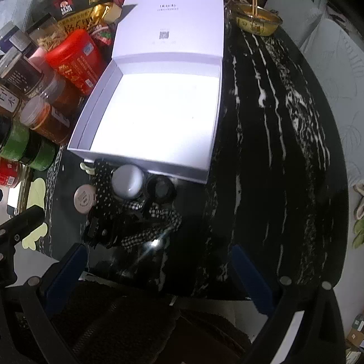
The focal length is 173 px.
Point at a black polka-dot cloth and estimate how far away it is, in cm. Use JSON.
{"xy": [103, 184], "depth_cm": 24.9}
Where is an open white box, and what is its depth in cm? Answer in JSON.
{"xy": [138, 162], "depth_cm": 24.2}
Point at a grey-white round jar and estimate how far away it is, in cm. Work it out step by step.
Position in the image: (128, 180)
Endpoints: (121, 197), (133, 165)
Apparent size = √((133 − 121)² + (197 − 165)²) = 34 px
Actual size ≈ 5.1 cm
Distance = focal length × actual size ÷ apparent size = 173 × 5.1 ÷ 34 = 25.9 cm
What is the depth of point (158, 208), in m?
0.253
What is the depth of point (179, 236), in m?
0.253
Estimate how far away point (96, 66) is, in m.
0.274
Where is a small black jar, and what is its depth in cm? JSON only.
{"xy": [160, 190], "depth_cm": 26.7}
